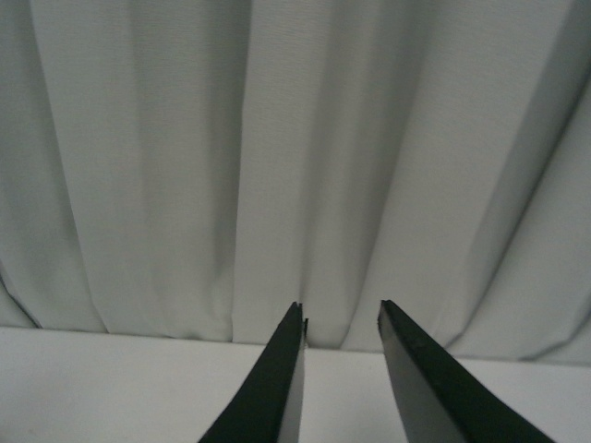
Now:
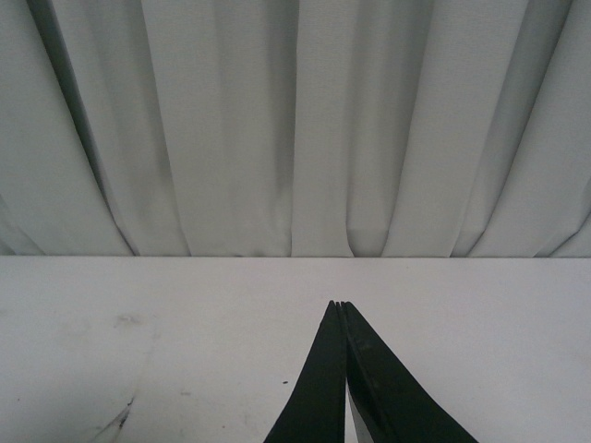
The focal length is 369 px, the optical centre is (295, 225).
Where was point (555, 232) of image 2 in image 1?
[543, 338]
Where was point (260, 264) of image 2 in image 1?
[193, 350]
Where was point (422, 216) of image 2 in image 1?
hidden
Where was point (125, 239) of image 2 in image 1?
[23, 307]
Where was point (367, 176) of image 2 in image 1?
[327, 264]
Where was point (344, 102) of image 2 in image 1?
[303, 179]
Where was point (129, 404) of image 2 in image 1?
out of view
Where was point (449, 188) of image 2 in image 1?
[426, 287]
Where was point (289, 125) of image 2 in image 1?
[233, 198]
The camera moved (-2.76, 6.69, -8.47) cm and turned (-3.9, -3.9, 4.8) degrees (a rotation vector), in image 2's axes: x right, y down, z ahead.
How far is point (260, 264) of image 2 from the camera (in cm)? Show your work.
Match in image 1: (193, 350)
Lens distortion: small
Without the rotation = (193, 350) rotated by (3.9, 3.9, -4.8) degrees = (231, 328)
Shift in y = 328 - 264 = 64 px
Pixels from centre = 328 - 225 = 103 px
Depth = (focal length * move down - pixels from centre * move ahead) / shift = (369 * 6.69 - 103 * (-8.47)) / 64 = (2468.61 - (-872.41)) / 64 = 3341.02 / 64 = 52.2 cm
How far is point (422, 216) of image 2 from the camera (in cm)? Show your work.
Match in image 1: hidden, so can't triangulate
Depth by eye ≈ 46.2 cm
